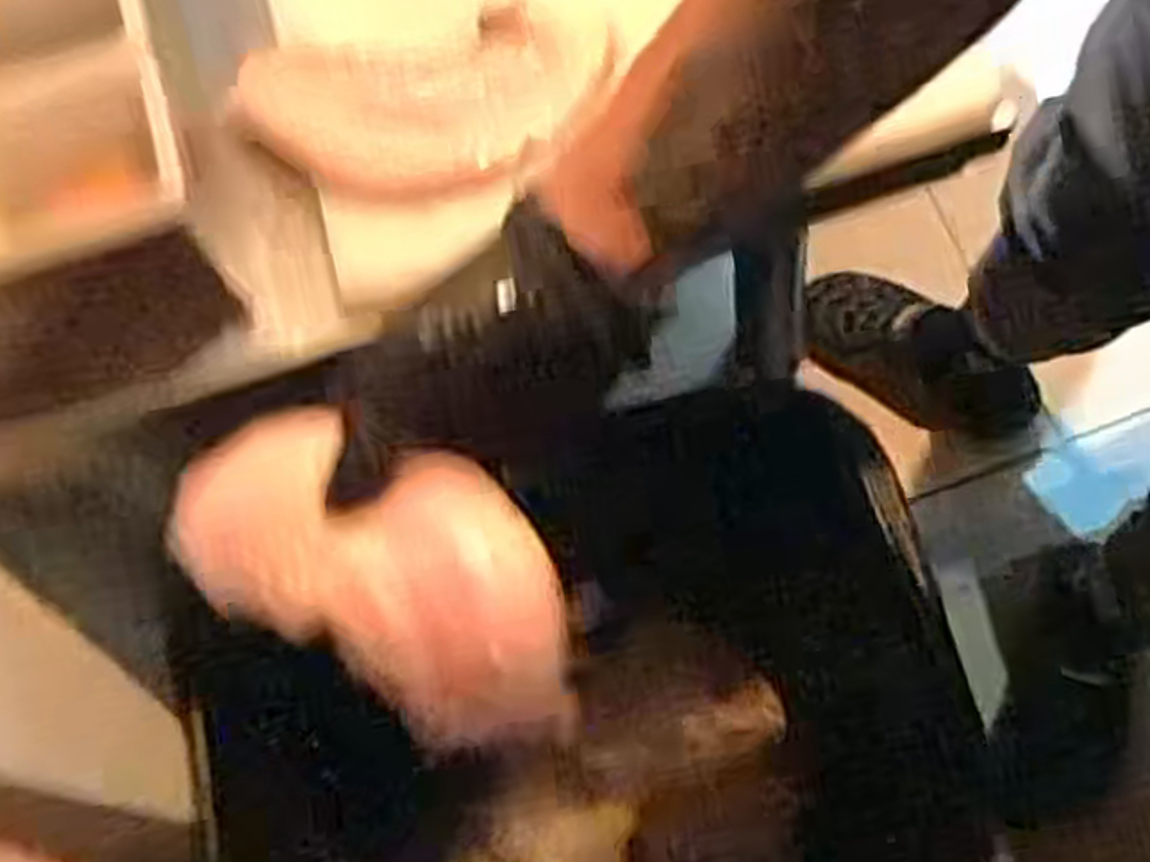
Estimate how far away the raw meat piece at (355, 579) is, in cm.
42.3
